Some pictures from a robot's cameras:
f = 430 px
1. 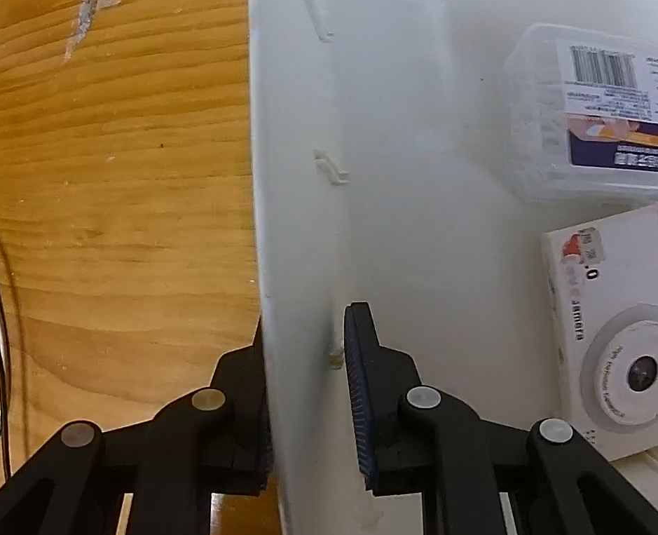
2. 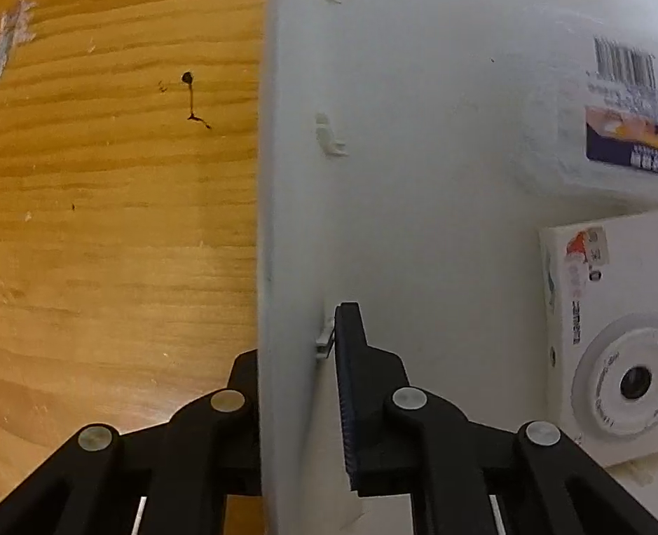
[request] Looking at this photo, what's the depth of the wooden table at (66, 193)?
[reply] about 15.0 centimeters
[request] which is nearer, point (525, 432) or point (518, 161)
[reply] point (525, 432)
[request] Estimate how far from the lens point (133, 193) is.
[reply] about 14.8 centimeters
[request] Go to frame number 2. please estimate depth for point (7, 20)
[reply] about 14.8 centimeters
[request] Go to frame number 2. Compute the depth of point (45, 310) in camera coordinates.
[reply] about 15.3 centimeters
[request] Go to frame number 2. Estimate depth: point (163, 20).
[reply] about 14.4 centimeters
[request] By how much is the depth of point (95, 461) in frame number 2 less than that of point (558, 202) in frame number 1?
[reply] 8.1 centimeters
